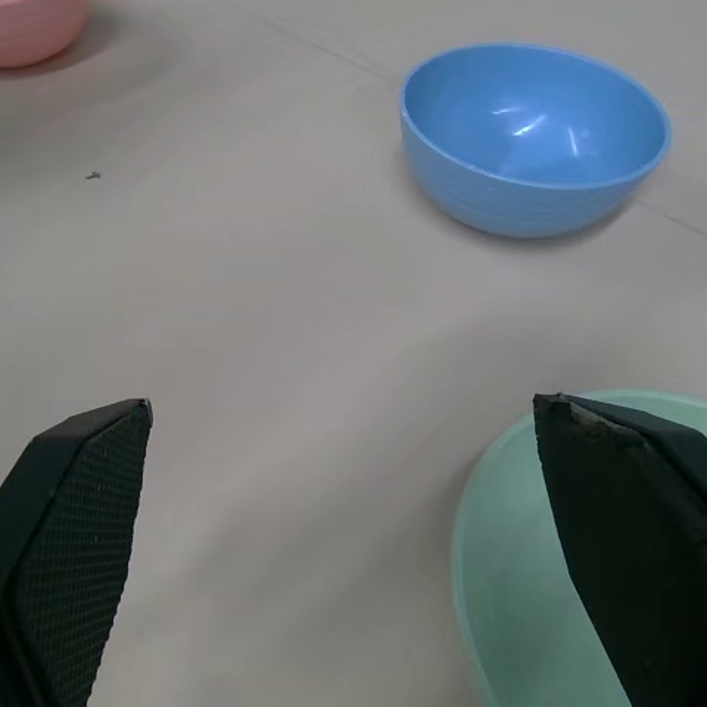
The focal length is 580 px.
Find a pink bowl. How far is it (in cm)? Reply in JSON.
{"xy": [2, 27], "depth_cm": 35.3}
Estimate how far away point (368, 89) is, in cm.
39.5
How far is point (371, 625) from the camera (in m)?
0.189
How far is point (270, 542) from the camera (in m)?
0.206
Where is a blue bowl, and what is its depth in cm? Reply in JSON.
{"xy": [533, 136], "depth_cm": 31.4}
